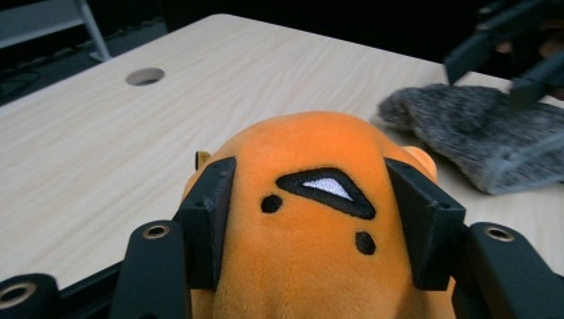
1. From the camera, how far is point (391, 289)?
74 mm
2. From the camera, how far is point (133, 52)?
437 mm
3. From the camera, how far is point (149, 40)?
2044 mm
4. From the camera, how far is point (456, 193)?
245 mm
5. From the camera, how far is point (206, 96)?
351 mm
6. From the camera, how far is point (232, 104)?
339 mm
